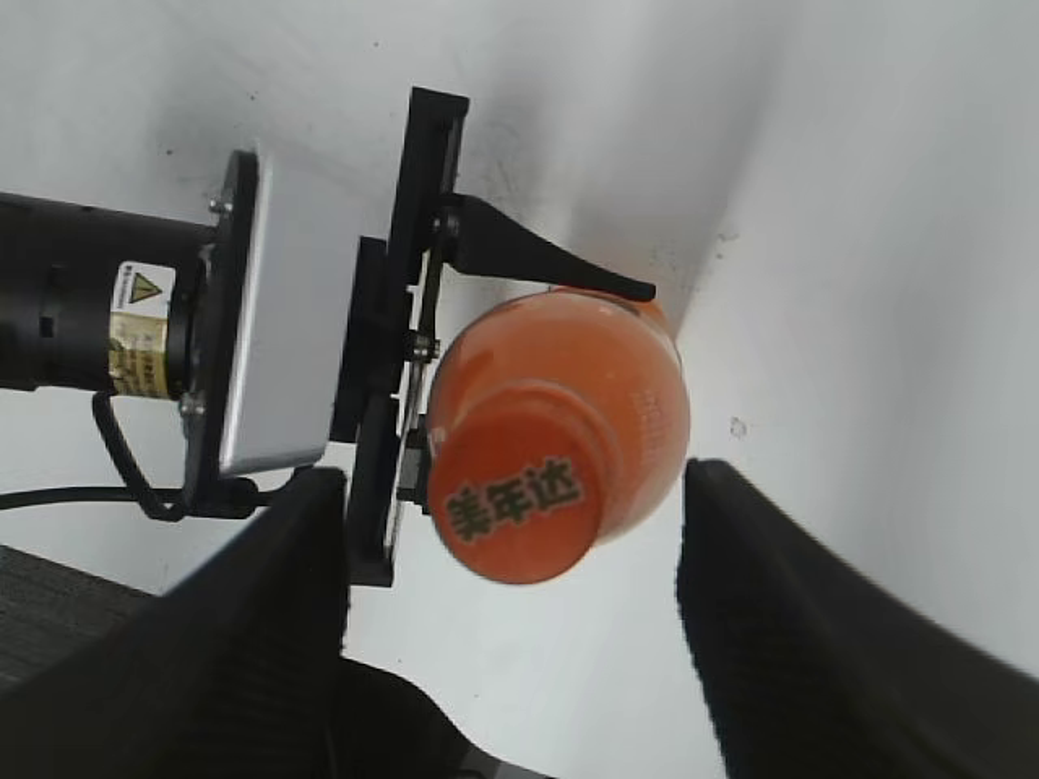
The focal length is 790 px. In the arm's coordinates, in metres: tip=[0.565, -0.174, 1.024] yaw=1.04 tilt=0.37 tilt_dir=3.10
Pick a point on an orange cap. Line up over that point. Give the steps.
Orange cap: pixel (517, 479)
Where the gripper would land: (519, 519)
Gap right in the image: about -0.001 m
Gap up in the image: about 0.006 m
Image right, in the arm's axes = (cos(yaw), sin(yaw)) = (cos(1.04), sin(1.04)) = (0.506, 0.862)
Image up, in the arm's axes = (-sin(yaw), cos(yaw)) = (-0.862, 0.506)
Move = gap right * image right + gap up * image up = -0.001 * (0.506, 0.862) + 0.006 * (-0.862, 0.506) = (-0.006, 0.002) m
Target = tip + move = (0.565, -0.174) + (-0.006, 0.002) = (0.559, -0.172) m
Distance to move = sqrt((-0.006)^2 + 0.002^2) = 0.006 m
Lined up already (within 0.02 m)? 0.006 < 0.02, so yes
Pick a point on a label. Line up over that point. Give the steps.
Label: pixel (138, 323)
Where the gripper would land: (519, 519)
Gap right in the image: about -0.124 m
Gap up in the image: about 0.026 m
Image right, in the arm's axes = (cos(yaw), sin(yaw)) = (cos(1.04), sin(1.04)) = (0.506, 0.862)
Image up, in the arm's axes = (-sin(yaw), cos(yaw)) = (-0.862, 0.506)
Move = gap right * image right + gap up * image up = -0.124 * (0.506, 0.862) + 0.026 * (-0.862, 0.506) = (-0.085, -0.094) m
Target = tip + move = (0.565, -0.174) + (-0.085, -0.094) = (0.480, -0.268) m
Distance to move = sqrt((-0.085)^2 + (-0.094)^2) = 0.127 m
Lined up already (within 0.02 m)? 0.127 >= 0.02, so no
